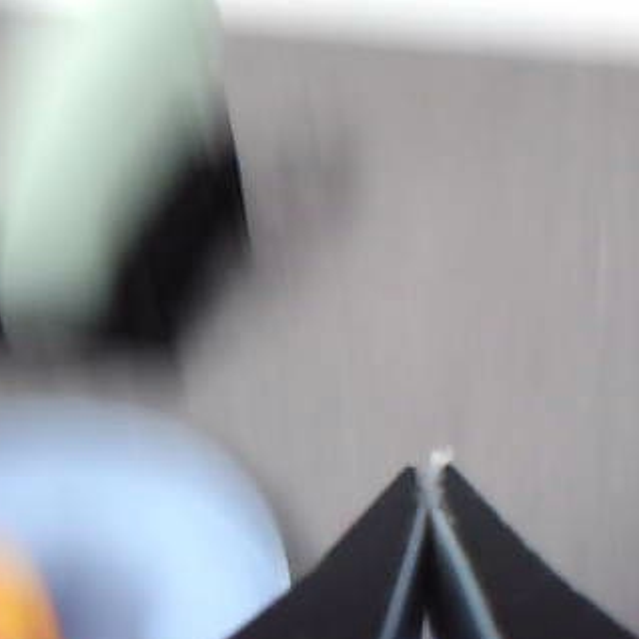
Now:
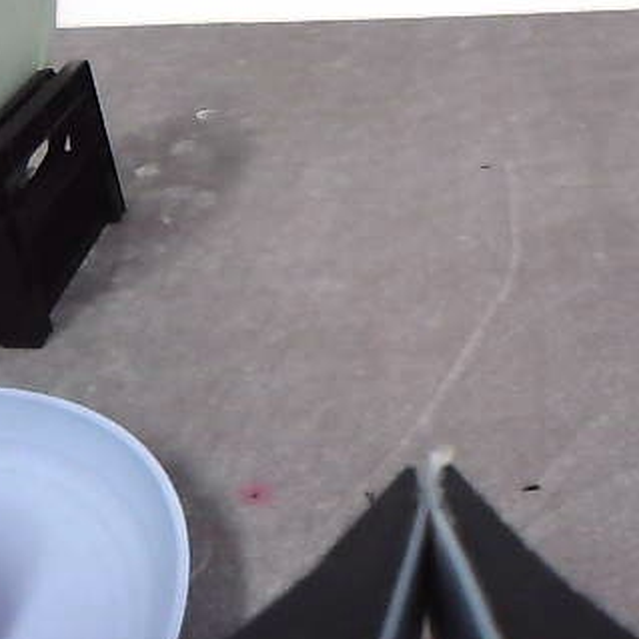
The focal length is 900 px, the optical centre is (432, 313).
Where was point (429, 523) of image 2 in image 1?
on the gripper
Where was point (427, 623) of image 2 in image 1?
on the gripper
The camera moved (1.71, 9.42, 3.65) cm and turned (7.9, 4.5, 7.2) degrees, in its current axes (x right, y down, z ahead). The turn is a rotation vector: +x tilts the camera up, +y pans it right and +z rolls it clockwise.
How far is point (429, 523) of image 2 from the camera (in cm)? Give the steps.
Same point in image 1: it moves with the camera, so can't triangulate
Depth ≈ 10.9 cm
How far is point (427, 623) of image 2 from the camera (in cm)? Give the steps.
Same point in image 1: it moves with the camera, so can't triangulate
Depth ≈ 11.8 cm
